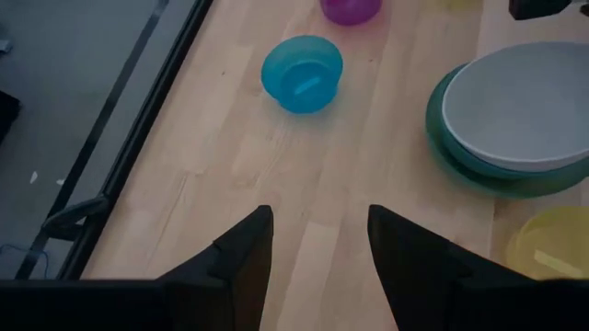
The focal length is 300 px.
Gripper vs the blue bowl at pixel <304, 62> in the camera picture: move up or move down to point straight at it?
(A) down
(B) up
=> (B) up
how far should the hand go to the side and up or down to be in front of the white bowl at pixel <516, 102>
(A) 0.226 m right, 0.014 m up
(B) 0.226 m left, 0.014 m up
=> (A) 0.226 m right, 0.014 m up
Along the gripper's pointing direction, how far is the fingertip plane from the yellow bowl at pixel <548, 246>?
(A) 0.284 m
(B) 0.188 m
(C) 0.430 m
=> (B) 0.188 m
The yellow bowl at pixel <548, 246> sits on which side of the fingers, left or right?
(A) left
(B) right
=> (B) right
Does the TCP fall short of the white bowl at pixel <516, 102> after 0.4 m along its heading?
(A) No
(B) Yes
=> (A) No
